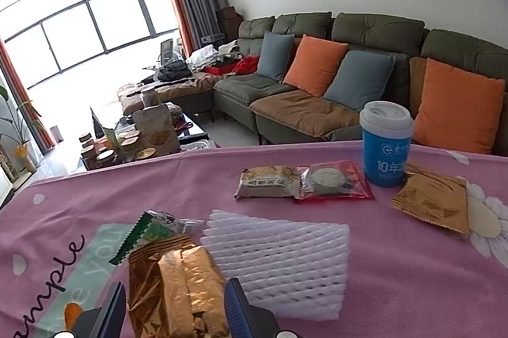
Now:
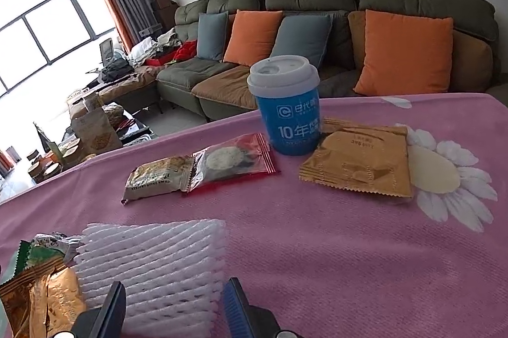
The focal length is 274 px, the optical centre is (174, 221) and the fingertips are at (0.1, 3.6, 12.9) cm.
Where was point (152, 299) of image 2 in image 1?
[293, 282]
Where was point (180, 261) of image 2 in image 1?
[318, 254]
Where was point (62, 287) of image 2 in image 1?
[201, 263]
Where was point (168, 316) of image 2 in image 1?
[307, 297]
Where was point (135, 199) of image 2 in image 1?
[247, 196]
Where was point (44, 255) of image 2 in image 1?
[162, 232]
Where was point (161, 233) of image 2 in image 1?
[295, 229]
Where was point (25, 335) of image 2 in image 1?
[149, 306]
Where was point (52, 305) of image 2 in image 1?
[191, 279]
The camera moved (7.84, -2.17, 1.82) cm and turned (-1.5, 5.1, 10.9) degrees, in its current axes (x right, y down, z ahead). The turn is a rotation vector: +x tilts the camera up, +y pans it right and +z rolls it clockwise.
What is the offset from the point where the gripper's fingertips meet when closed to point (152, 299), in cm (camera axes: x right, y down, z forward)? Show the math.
Match in image 1: (293, 282)
Lens distortion: too large to triangulate
Depth by eye ≈ 14.6 cm
Right of the camera = (x - centre x) * depth / focal length = (152 - 174) * 14.6 / 274 = -1.2 cm
Down from the camera = (y - centre y) * depth / focal length = (299 - 221) * 14.6 / 274 = 4.2 cm
Offset = (right, down, depth) - fingertips = (-1.2, 4.2, 14.6) - (0.1, 3.6, 12.9) = (-1.3, 0.6, 1.7) cm
Would closing now pinch that exact spot? maybe
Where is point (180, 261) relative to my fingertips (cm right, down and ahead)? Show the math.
Match in image 1: (318, 254)
Lens distortion: too large to triangulate
Depth by eye ≈ 15.0 cm
Right of the camera = (x - centre x) * depth / focal length = (180 - 174) * 15.0 / 274 = 0.3 cm
Down from the camera = (y - centre y) * depth / focal length = (261 - 221) * 15.0 / 274 = 2.2 cm
Offset = (right, down, depth) - fingertips = (0.3, 2.2, 15.0) - (0.1, 3.6, 12.9) = (0.2, -1.4, 2.1) cm
Would closing now pinch that exact spot? no
